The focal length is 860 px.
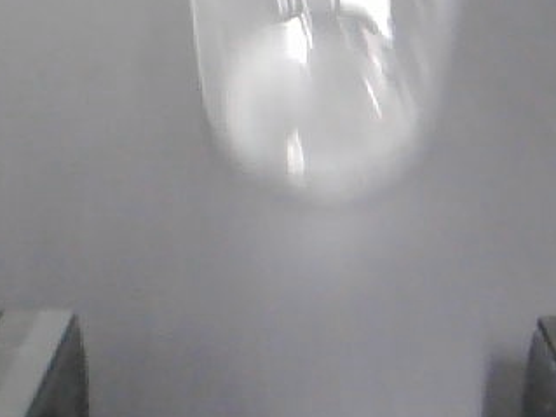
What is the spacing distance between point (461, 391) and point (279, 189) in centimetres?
4.8

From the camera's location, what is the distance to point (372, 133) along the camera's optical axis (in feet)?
0.547

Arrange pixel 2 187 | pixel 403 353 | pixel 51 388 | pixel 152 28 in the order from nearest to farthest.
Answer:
pixel 51 388
pixel 403 353
pixel 2 187
pixel 152 28

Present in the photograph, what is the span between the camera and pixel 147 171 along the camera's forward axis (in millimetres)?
162

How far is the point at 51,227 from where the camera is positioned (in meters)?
0.155

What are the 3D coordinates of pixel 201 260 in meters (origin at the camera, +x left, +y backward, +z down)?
(0.013, -0.151, 0.009)

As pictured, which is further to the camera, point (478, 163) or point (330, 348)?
point (478, 163)

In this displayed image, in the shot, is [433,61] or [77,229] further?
[433,61]

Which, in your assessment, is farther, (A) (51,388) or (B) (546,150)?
(B) (546,150)

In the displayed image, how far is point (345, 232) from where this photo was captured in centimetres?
15.3

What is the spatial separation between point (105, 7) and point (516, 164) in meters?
0.095

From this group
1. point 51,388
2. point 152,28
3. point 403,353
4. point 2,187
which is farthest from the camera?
point 152,28

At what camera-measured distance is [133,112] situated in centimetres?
17.1

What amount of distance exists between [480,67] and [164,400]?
9.3 centimetres

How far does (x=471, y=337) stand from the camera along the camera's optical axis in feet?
0.463

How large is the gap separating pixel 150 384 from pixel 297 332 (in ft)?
0.080

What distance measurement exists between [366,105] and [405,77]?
1.1 cm

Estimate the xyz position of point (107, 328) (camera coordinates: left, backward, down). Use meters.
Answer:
(0.028, -0.143, 0.019)

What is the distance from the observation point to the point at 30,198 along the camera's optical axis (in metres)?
0.159

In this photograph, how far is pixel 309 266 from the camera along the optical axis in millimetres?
150

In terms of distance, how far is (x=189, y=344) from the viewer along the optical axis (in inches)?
5.57

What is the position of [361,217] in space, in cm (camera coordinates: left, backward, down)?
(-1.5, -15.5, 0.2)
